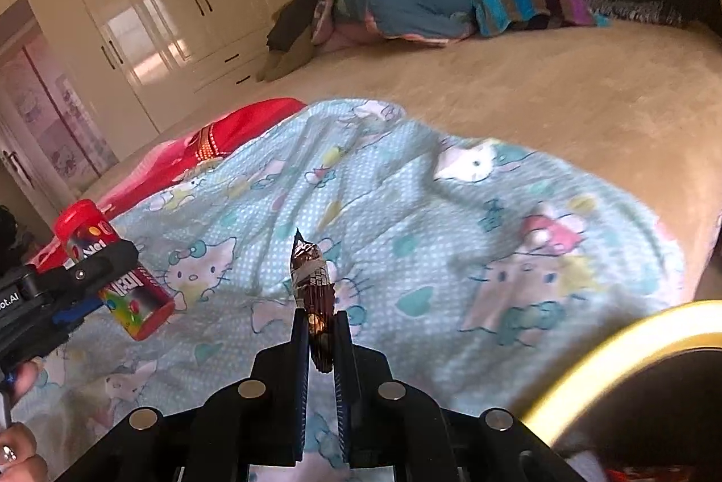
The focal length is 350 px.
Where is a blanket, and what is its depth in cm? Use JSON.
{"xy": [437, 232], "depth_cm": 26.6}
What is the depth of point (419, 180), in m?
0.324
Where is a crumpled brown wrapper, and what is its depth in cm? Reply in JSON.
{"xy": [312, 283], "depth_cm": 12.2}
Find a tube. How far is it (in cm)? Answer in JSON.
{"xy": [137, 305], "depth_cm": 16.6}
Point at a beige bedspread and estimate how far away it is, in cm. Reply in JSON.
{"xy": [551, 90], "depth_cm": 41.9}
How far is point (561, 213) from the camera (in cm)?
20.6
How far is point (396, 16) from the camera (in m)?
0.780
